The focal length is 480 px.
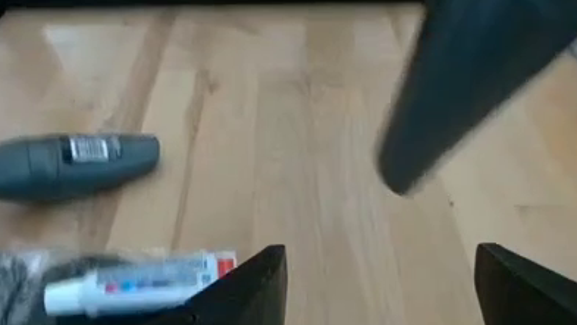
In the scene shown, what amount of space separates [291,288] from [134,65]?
29.0 centimetres

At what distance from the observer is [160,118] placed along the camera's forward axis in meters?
0.414

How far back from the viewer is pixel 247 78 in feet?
1.486

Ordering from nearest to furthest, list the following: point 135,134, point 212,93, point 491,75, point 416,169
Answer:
point 491,75 → point 416,169 → point 135,134 → point 212,93

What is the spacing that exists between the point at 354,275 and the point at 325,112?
16.5 cm

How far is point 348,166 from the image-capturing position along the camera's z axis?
36.4cm

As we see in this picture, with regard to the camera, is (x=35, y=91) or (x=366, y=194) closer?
(x=366, y=194)

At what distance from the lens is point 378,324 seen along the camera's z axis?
26.9cm

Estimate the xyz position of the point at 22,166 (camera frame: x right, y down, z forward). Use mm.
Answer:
(-169, 3, 321)

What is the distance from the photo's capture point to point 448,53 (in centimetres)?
11.8

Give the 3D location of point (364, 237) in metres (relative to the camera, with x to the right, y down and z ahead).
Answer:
(0.052, 0.050, 0.315)

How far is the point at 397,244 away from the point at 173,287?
0.465 feet

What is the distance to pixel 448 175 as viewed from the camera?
353 mm

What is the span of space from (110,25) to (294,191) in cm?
31.4

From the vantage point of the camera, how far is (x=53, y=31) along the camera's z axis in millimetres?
523

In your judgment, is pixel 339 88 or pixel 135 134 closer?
pixel 135 134

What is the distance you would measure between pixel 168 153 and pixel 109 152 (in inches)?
1.90

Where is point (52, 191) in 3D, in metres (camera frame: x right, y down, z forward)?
(-0.154, 0.020, 0.328)

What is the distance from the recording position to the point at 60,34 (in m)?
0.520

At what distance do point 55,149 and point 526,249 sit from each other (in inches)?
12.57

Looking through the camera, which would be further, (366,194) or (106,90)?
(106,90)

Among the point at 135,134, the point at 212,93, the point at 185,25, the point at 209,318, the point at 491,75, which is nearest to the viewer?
the point at 209,318

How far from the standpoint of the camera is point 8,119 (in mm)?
418
